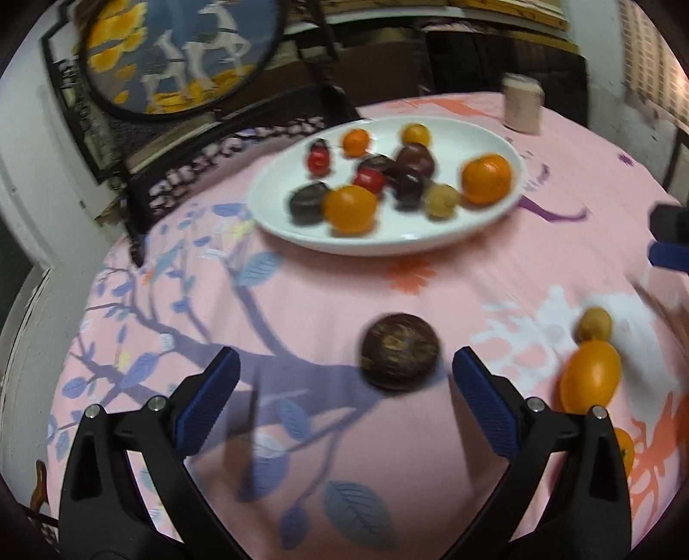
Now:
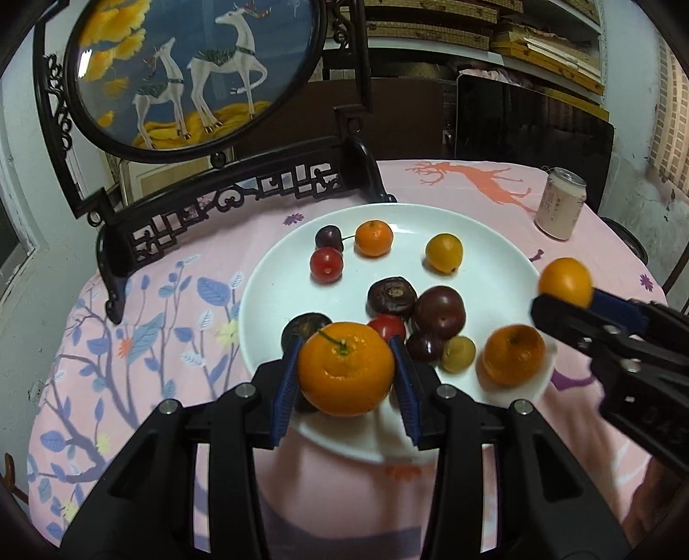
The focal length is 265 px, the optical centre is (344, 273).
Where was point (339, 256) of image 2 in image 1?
[327, 154]
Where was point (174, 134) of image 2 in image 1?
[180, 100]
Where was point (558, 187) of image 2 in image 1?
[511, 86]
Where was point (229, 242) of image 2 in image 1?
[236, 180]
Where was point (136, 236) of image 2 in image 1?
[152, 192]
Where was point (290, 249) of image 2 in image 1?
[288, 163]
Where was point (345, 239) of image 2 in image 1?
[332, 148]
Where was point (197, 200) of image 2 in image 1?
[205, 152]
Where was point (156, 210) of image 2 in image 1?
[169, 164]
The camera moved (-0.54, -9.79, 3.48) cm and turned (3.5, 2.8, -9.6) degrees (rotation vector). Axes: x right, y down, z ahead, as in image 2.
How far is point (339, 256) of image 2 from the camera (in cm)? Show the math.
In image 1: (327, 154)
Lens distortion: too large to triangulate
Estimated depth ~ 23.3 cm
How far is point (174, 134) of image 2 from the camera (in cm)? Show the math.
In image 1: (180, 100)
Lens distortion: too large to triangulate
Estimated depth ~ 21.2 cm
